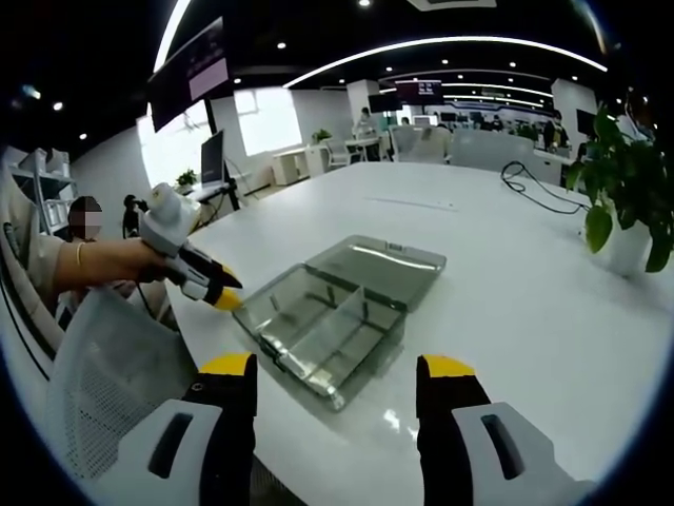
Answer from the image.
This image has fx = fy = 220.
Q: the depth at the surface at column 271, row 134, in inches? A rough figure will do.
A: 181
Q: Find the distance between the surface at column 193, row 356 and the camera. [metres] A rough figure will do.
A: 0.23
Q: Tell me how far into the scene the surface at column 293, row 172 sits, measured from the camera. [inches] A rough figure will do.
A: 182
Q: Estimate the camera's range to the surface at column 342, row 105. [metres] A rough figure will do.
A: 5.52
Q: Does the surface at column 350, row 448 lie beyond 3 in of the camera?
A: Yes.
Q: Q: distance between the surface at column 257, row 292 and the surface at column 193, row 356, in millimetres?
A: 135
